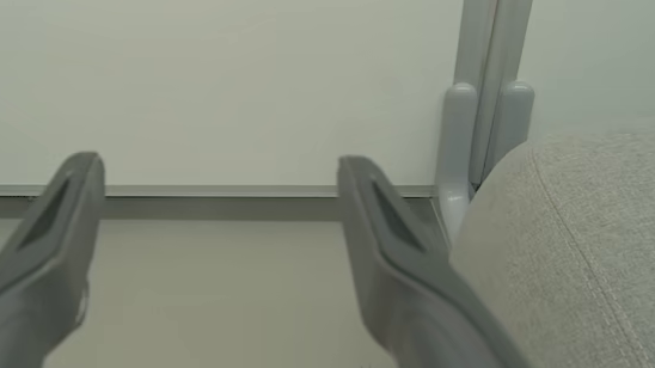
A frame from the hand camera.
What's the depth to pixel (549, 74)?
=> 30.9 in
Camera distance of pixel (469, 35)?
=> 29.6 in
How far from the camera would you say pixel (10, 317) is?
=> 2.8 in
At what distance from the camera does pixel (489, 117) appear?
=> 31.7 in
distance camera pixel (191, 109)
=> 30.8 in
